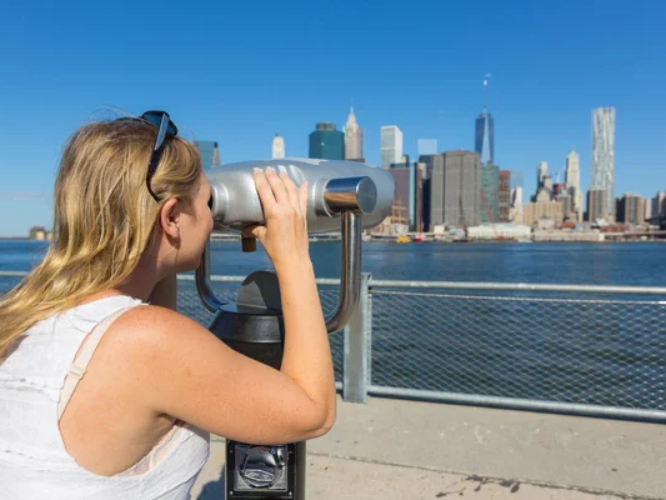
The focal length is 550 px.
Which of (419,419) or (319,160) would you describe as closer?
(319,160)

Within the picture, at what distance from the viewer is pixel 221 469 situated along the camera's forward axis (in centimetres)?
256

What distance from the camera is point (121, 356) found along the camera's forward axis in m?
0.77

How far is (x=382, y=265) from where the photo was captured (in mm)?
38355

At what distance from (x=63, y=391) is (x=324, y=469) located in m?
1.99

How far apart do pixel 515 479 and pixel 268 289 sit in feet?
5.98

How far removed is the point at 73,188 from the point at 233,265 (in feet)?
85.6

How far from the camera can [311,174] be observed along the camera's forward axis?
109 centimetres

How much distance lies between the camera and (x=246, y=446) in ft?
3.96

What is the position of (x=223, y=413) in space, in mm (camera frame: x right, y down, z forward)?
(-162, 240, 804)

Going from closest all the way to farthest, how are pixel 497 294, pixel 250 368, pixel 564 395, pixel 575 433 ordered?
pixel 250 368 → pixel 575 433 → pixel 564 395 → pixel 497 294

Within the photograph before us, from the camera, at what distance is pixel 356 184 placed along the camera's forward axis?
1.06 meters

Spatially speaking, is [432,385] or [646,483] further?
[432,385]

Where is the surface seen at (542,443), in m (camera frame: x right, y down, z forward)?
(1.07, 0.99, 2.84)

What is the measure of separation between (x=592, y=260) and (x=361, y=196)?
52.1m

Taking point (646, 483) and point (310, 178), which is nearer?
point (310, 178)

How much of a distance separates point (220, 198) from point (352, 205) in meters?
0.26

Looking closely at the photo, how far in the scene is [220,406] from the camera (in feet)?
2.63

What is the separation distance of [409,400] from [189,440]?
277 centimetres

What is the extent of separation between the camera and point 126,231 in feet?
2.86

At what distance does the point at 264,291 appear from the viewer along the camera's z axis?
122 cm

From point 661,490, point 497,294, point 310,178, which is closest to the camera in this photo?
point 310,178

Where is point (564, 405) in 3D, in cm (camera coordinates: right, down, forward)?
(130, 88, 314)
